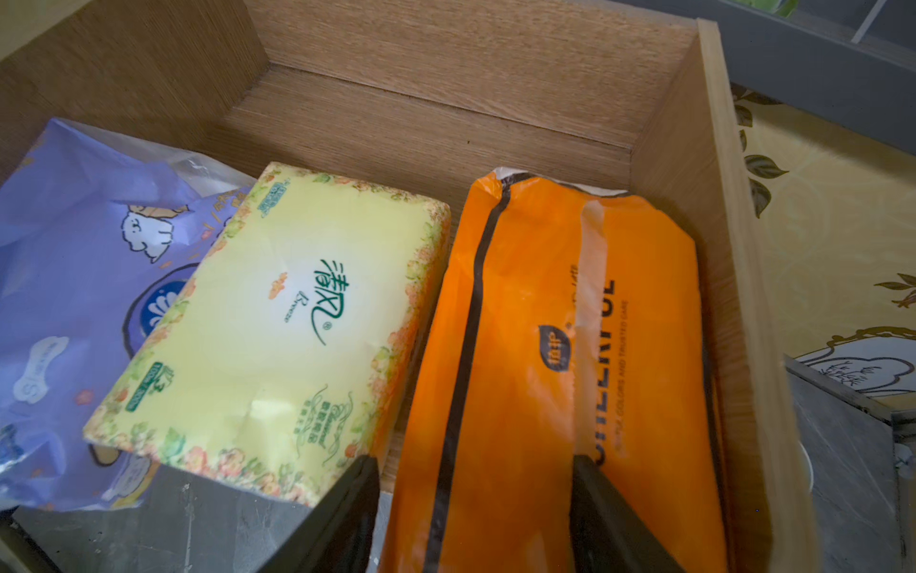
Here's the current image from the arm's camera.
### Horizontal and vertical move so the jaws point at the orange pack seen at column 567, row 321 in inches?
Right by 1.3 inches, then up by 1.2 inches

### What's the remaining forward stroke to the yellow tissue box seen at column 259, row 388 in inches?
Approx. 0.7 inches

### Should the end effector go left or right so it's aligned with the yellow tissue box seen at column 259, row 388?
Left

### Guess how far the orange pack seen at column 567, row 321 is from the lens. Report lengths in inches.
Approx. 4.2 inches

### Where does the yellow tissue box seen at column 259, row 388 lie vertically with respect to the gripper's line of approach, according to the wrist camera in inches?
Up by 0.5 inches

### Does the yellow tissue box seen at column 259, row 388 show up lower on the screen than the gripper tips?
No

